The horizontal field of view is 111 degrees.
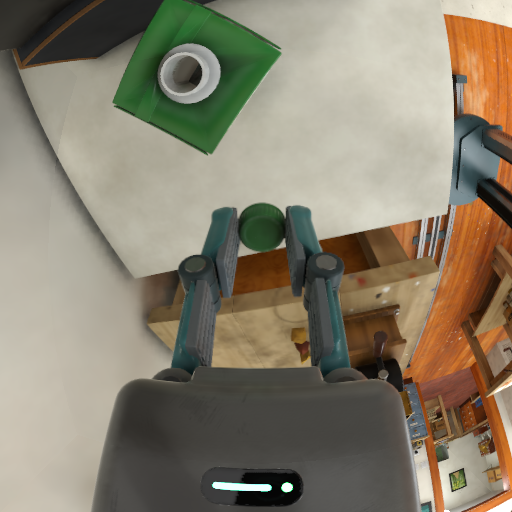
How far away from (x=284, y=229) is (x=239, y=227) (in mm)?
24

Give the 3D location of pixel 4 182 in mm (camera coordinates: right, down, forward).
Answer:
(-366, -107, 249)

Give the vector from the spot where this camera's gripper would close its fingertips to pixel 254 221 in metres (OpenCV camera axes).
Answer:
(-0.004, -0.010, 0.000)

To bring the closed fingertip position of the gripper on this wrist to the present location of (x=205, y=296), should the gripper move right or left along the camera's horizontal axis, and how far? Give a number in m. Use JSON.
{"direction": "left", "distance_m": 0.022}

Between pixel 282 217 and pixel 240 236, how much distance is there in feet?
0.08

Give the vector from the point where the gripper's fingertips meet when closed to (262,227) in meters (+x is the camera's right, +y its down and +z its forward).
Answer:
(0.000, -0.007, 0.002)

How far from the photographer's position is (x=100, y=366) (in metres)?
0.38

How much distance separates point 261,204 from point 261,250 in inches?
1.02

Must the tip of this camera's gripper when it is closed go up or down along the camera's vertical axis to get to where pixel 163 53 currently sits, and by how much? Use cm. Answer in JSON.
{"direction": "up", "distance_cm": 9.2}

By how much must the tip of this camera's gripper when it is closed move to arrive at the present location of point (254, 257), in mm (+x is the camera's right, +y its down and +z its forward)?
(-7, 12, 648)

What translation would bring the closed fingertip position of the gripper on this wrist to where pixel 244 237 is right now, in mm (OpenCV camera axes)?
(-9, -2, 6)

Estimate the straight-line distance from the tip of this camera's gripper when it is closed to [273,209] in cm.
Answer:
1.8

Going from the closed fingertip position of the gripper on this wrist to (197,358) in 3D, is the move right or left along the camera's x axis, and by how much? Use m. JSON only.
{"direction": "left", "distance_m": 0.022}

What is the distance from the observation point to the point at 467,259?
1.49 meters

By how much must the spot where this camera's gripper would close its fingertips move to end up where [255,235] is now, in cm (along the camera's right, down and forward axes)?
(-0.3, -0.3, 0.6)

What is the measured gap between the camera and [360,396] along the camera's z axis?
0.05m

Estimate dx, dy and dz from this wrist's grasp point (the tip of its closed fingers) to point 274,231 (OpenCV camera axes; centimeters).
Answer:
(0.7, -0.5, 0.4)

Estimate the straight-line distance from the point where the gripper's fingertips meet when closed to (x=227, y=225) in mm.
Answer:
21

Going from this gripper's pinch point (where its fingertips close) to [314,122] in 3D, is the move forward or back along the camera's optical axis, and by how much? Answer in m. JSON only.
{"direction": "forward", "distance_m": 0.182}

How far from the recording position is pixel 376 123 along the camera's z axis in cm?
31.0
